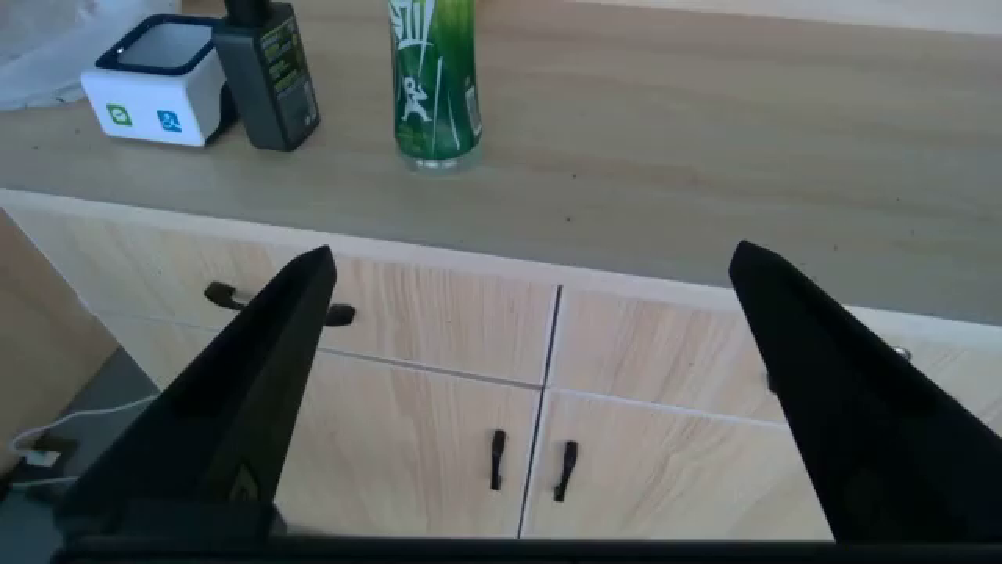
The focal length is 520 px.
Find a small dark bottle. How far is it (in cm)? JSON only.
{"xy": [255, 38], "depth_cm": 36.5}
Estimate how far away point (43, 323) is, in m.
1.22
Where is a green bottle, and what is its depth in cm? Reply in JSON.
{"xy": [436, 108], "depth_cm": 37.2}
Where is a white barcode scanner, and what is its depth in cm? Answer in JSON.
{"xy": [154, 80], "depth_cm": 40.5}
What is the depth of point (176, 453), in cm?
7.0
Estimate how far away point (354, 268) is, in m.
0.40
